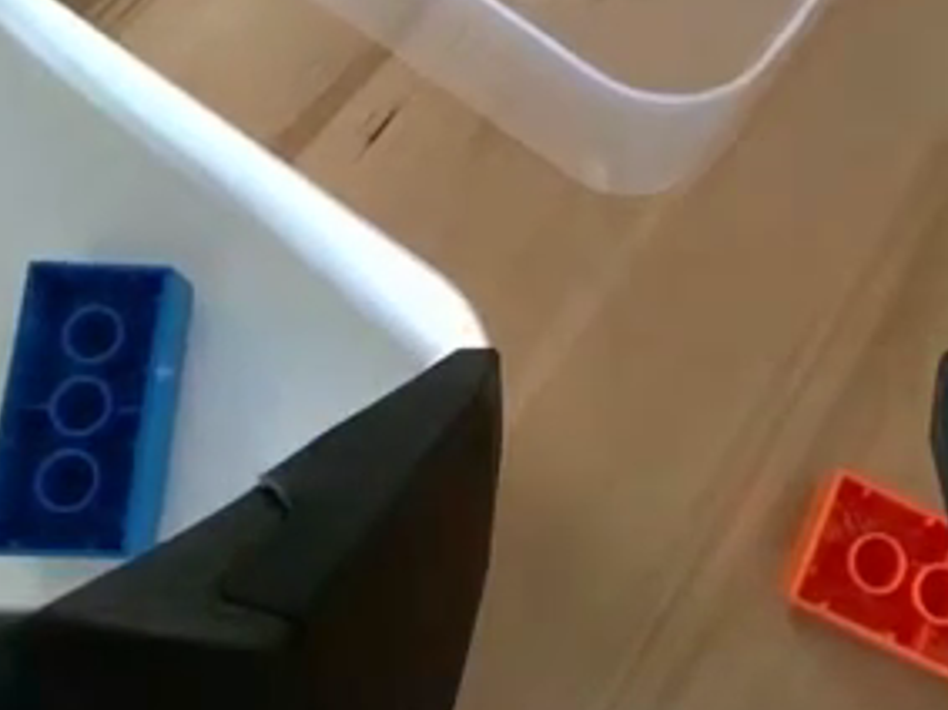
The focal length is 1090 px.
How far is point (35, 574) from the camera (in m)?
0.246
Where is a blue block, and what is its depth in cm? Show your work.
Position in the image: (78, 403)
Endpoints: (64, 556), (105, 265)
Size in the image = √((105 - 64)² + (556 - 265)²) = 294 px
True size ≈ 6.4 cm
Depth = focal length × true size / size in the image = 1090 × 6.4 / 294 = 23.7 cm
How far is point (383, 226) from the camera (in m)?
0.282
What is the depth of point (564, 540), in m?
0.261
